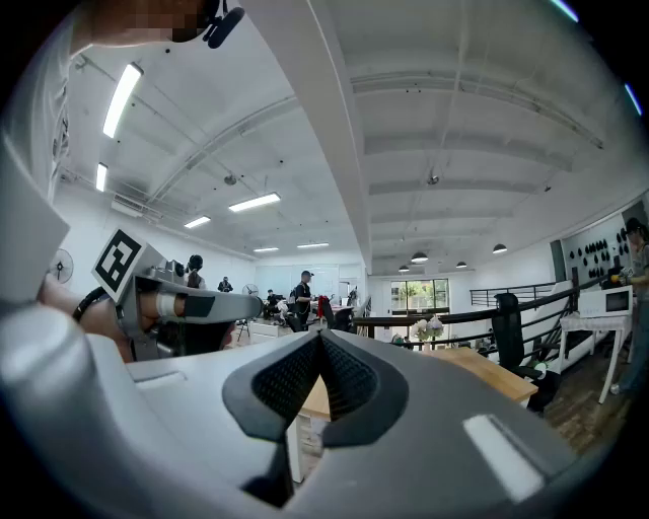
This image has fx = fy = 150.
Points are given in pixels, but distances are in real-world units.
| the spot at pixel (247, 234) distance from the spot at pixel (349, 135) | 6.33 m |
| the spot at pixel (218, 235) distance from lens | 5.18 m |
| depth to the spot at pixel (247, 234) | 6.12 m |
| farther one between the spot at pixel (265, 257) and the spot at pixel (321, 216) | the spot at pixel (265, 257) |
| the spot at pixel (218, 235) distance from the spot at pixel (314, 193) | 4.16 m |
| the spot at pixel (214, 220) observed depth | 4.81 m |
